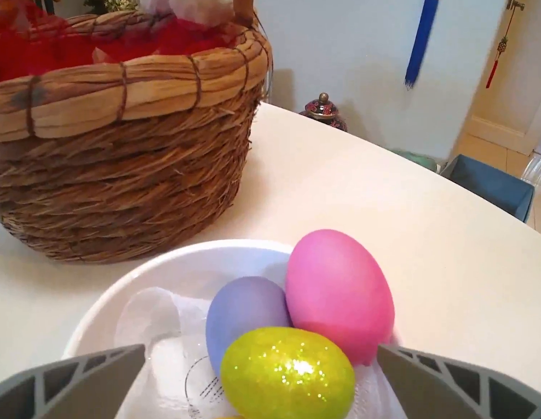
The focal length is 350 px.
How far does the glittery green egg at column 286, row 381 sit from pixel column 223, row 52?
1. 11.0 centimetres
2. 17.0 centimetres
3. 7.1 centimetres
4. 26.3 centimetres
2
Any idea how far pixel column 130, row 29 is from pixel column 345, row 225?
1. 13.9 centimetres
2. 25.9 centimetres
2
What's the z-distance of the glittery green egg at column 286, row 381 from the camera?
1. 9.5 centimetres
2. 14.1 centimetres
1
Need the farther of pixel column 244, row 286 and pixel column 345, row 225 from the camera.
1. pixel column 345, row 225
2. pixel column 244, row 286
1
